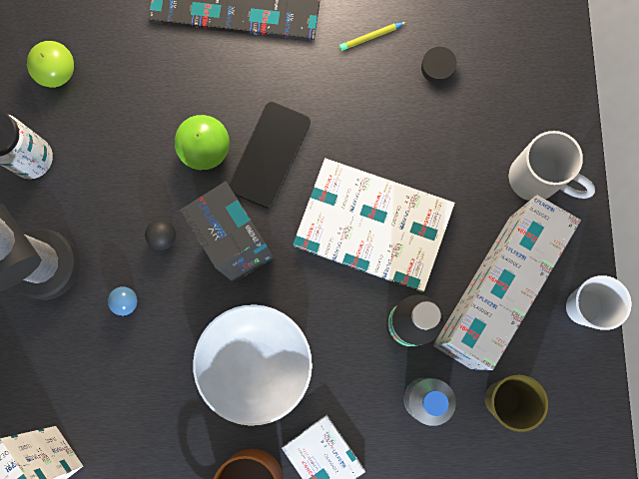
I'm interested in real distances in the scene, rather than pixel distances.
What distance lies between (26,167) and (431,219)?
562mm

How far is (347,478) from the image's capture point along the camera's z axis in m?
1.069

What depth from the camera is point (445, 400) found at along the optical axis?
99.2 cm

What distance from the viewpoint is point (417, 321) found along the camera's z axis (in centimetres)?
89.6

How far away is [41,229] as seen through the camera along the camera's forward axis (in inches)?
44.17

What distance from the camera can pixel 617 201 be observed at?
188.3 centimetres

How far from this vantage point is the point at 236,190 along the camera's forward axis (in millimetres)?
1150

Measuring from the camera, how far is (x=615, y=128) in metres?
1.909

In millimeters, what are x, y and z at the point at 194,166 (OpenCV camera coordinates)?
(-173, -101, 1119)

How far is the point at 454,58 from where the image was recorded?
116.0 cm

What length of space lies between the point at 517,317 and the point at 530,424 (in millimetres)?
145

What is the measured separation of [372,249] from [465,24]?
14.17 inches

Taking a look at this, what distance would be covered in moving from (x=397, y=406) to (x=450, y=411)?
108 mm

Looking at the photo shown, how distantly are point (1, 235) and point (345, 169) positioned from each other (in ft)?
1.544

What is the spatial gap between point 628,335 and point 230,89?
1133 mm

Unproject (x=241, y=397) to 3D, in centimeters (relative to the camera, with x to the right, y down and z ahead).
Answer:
(-10.7, 21.5, 110.5)

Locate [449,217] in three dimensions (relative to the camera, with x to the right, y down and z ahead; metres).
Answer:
(0.179, -0.031, 1.126)

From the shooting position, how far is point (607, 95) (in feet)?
6.302
